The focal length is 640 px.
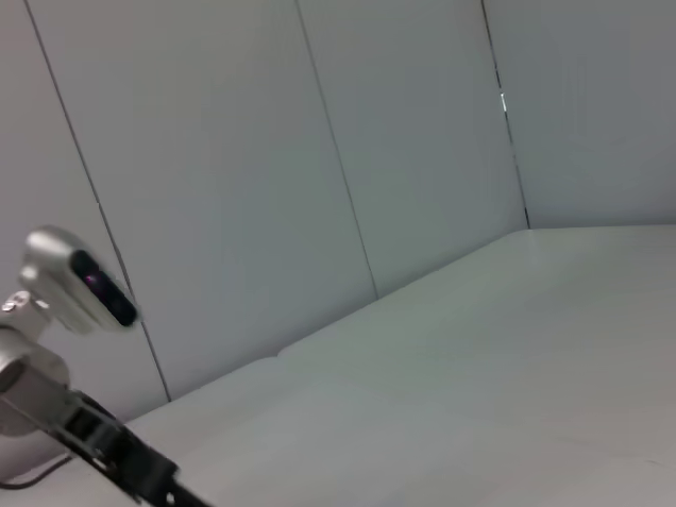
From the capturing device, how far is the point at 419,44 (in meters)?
1.087

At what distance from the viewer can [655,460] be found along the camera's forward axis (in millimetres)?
465

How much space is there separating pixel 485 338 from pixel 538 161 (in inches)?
20.13

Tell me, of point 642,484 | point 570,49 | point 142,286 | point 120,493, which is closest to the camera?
point 642,484

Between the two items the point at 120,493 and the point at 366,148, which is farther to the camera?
the point at 366,148

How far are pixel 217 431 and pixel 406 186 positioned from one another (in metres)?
0.539

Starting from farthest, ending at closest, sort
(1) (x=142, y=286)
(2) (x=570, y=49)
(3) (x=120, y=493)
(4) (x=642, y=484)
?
(2) (x=570, y=49) → (1) (x=142, y=286) → (3) (x=120, y=493) → (4) (x=642, y=484)

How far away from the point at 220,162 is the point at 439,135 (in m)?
0.406

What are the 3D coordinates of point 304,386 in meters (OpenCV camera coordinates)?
(-0.041, 0.165, 0.798)

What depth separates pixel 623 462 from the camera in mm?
472

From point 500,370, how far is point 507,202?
1.976 feet

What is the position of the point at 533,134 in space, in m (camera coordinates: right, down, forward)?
(0.350, -0.214, 1.161)

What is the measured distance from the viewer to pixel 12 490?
2.443 feet

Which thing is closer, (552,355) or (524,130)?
(552,355)

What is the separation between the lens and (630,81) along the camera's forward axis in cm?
98.1

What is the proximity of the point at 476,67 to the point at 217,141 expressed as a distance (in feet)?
1.679

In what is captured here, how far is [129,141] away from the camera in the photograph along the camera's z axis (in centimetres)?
85.5

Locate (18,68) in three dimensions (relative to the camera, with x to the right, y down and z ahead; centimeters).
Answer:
(-38.3, -22.2, 78.3)

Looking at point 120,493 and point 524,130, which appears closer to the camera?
point 120,493

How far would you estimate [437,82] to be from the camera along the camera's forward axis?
1111 millimetres

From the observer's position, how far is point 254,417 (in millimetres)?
749

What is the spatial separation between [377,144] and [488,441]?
24.17 inches

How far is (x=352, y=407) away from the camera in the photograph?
69.9 centimetres
